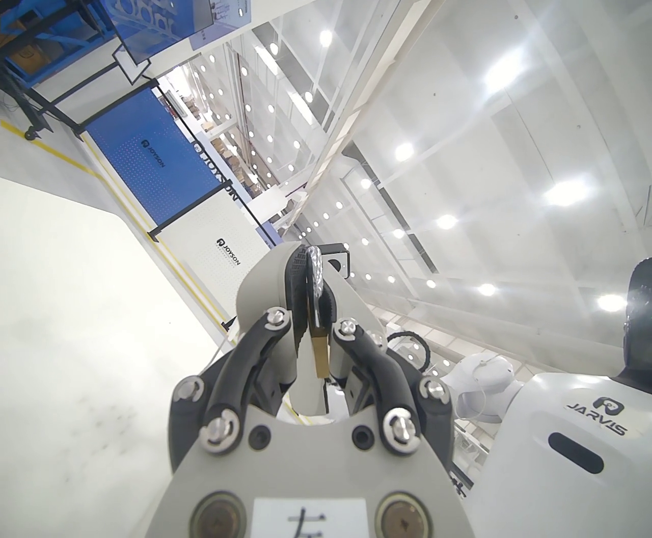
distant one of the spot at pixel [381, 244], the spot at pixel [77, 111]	The spot at pixel [381, 244]
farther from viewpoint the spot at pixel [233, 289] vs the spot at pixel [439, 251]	The spot at pixel [439, 251]
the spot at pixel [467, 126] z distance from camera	10.2 feet
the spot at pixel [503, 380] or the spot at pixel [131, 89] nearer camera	The spot at pixel [503, 380]
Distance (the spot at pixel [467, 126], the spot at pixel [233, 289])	11.9 feet
